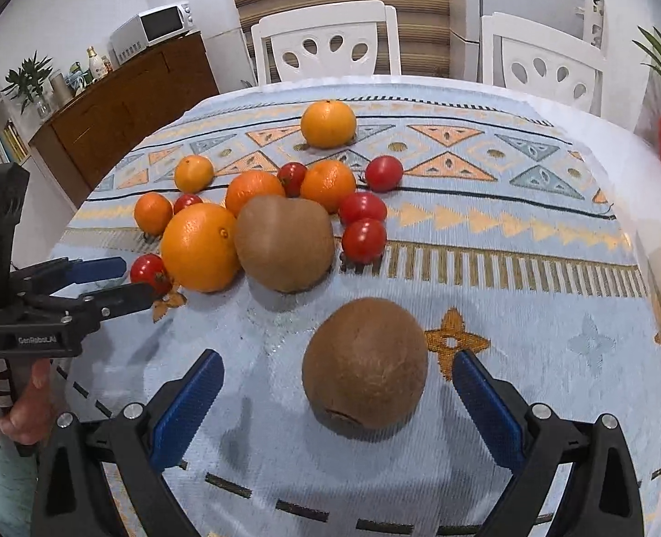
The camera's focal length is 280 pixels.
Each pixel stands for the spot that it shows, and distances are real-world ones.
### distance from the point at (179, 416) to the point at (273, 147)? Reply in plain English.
287 mm or so.

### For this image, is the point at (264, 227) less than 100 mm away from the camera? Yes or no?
no

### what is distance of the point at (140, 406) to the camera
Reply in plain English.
Maybe 64 mm.

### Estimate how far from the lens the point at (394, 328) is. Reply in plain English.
Roughly 110 mm from the viewpoint.

